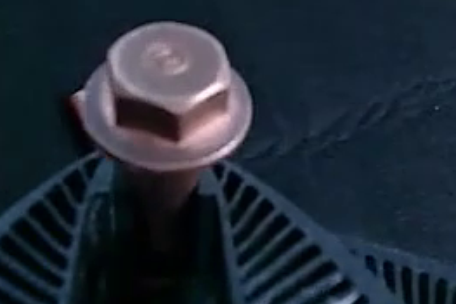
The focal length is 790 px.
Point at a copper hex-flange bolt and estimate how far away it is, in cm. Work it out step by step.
Pixel: (162, 94)
Endpoints: (112, 48), (222, 158)
Apparent size = sqrt((222 - 112)**2 + (158 - 48)**2) = 156 px
True size ~ 2.0 cm
Distance = focal length * true size / apparent size = 790 * 2.0 / 156 = 10.1 cm
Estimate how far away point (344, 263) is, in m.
0.094
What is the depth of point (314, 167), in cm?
37.3
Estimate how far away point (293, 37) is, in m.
0.419
